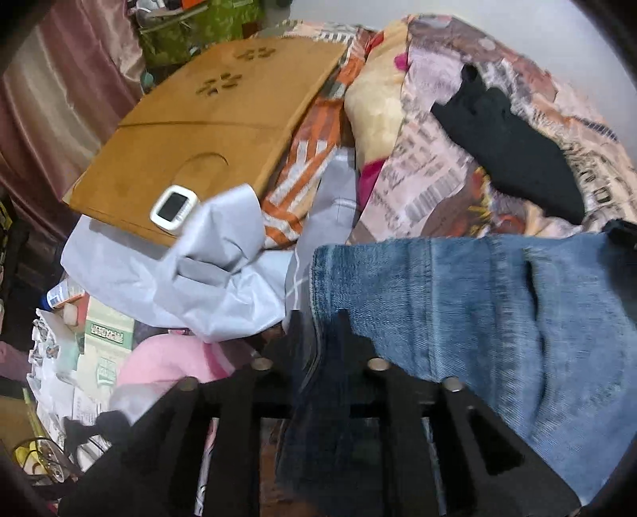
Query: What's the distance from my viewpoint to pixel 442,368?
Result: roughly 10.7cm
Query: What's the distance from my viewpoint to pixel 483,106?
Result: roughly 23.2cm
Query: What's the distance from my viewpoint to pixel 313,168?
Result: roughly 27.2cm
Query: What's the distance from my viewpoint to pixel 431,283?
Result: roughly 12.8cm
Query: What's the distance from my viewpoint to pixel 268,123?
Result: roughly 24.9cm
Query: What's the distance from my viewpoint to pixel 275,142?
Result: roughly 23.7cm
